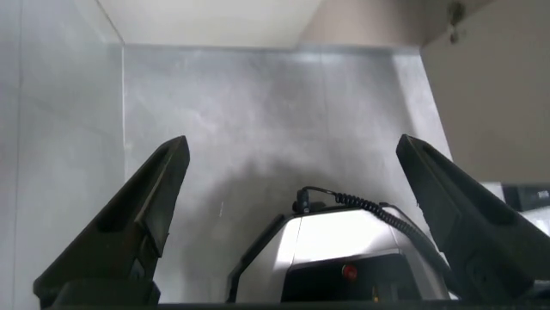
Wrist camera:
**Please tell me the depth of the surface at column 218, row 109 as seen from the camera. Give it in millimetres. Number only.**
778

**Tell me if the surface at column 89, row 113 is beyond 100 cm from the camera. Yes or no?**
no

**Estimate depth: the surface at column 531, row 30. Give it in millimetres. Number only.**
552

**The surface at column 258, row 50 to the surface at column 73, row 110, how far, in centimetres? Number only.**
50.9

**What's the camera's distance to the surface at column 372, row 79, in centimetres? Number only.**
89.3

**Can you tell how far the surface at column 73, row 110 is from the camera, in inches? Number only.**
18.2

